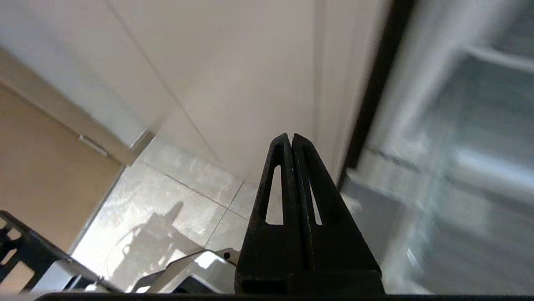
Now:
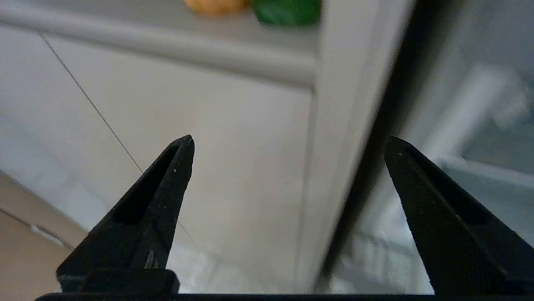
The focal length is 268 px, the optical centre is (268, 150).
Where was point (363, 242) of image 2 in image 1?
[372, 154]
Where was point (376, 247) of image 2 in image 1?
[385, 161]
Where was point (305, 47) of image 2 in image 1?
out of view
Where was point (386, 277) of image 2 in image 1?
[391, 191]
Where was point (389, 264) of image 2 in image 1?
[397, 180]
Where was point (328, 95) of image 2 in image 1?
out of view
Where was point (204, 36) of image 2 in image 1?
out of view
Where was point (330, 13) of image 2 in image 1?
out of view
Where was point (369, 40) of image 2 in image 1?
out of view
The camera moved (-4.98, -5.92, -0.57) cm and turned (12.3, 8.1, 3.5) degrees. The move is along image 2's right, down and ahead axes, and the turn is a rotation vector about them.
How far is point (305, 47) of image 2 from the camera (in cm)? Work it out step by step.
Match in image 1: out of view, so can't triangulate
Estimated depth ≈ 27.6 cm
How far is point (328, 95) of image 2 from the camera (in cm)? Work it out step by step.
Match in image 1: out of view, so can't triangulate
Estimated depth ≈ 27.9 cm
